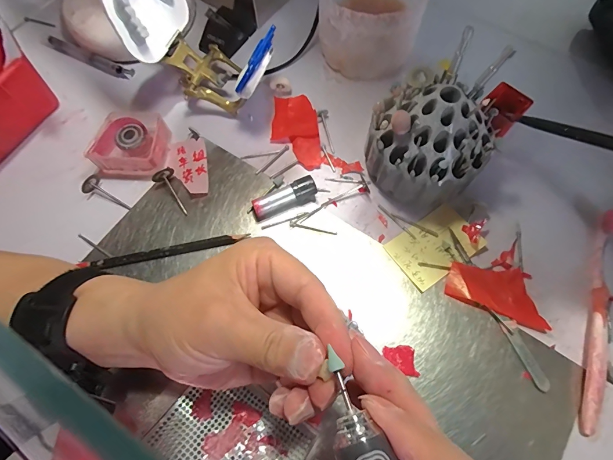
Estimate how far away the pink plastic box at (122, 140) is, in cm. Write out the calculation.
Edge pixels: (86, 150), (168, 150)
Actual size: about 7.9 cm
Size in the image = 168 - 86 = 82 px
Focal length: about 340 px
Distance from the camera = focal length * actual size / size in the image = 340 * 7.9 / 82 = 32.8 cm
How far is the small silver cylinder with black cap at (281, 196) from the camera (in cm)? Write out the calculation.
Edge pixels: (253, 211), (316, 185)
Actual size: about 6.2 cm
Size in the image = sqrt((316 - 253)^2 + (211 - 185)^2) = 68 px
Distance from the camera = focal length * actual size / size in the image = 340 * 6.2 / 68 = 31.0 cm
